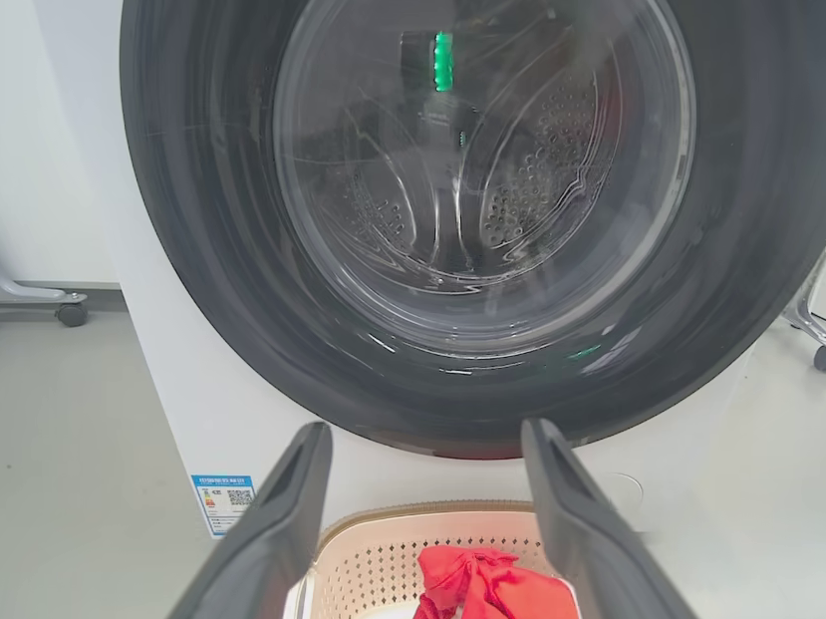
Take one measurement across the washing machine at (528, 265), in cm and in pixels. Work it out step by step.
Real size ~ 50.8 cm
Endpoints: (116, 265), (812, 265)
Size in pixels = 812 - 116 = 696 px
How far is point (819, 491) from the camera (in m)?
0.706
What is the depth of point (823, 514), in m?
0.670
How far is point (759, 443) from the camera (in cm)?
79.3
